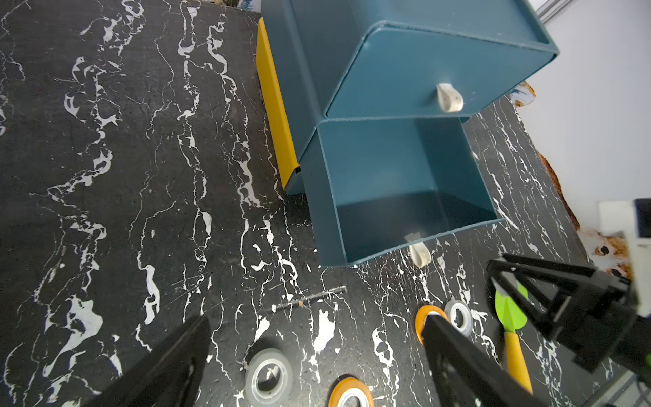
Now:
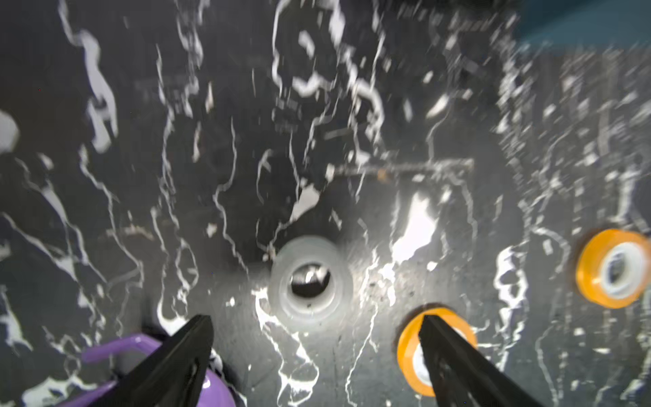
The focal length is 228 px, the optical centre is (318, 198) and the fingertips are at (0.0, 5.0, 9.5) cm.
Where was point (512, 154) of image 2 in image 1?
[364, 277]
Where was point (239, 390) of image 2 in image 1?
out of view
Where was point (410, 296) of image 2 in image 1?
[329, 374]
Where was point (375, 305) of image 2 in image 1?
[309, 385]
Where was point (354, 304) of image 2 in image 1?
[297, 386]
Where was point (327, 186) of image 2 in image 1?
[273, 316]
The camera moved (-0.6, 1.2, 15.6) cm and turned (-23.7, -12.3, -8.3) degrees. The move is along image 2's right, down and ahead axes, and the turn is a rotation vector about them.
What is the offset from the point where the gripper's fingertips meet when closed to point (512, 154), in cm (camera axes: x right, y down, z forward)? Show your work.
Match in image 1: (364, 277)
Lens distortion: small
Corrected for the turn = (364, 277) rotated by (23.7, 12.3, 8.3) degrees = (409, 191)
Disparity in x = 409 - 512 = -103 px
Pixels from centre = 409 - 318 = 91 px
Depth = (focal length · move right - pixels from centre · move ahead) / disparity = (228 · (-0.6) - 91 · 15.6) / (-103) = (-136.8 - 1419.6) / (-103) = -1556.4 / (-103) = 15.1 cm
Right of the camera ≈ 12.9 cm
Down from the camera ≈ -2.7 cm
Offset = (right, down, depth) - fingertips = (12.9, -2.7, 15.1) - (0.0, 5.0, 9.5) = (12.9, -7.7, 5.6) cm
If I closed now, would that point be between the fingertips? no
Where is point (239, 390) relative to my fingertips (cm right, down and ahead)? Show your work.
Match in image 1: out of view, so can't triangulate
Depth by eye ≈ 14.1 cm
Right of the camera ≈ -4.9 cm
Down from the camera ≈ 11.2 cm
Offset = (right, down, depth) - fingertips = (-4.9, 11.2, 14.1) - (0.0, 5.0, 9.5) = (-4.9, 6.2, 4.6) cm
If I closed now, would that point be between the fingertips? no
